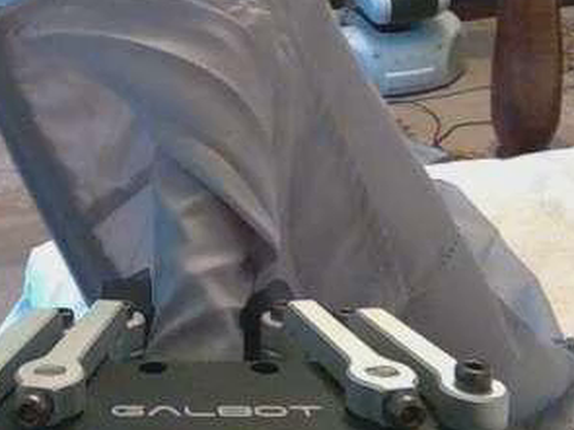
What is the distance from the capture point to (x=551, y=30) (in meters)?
1.110

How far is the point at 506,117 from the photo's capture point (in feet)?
3.904

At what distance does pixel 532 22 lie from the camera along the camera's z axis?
111.1 cm

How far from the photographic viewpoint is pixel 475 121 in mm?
2590

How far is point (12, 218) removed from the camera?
2.137 meters

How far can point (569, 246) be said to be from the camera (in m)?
0.825

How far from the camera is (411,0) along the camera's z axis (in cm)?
260.2

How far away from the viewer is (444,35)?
109.14 inches
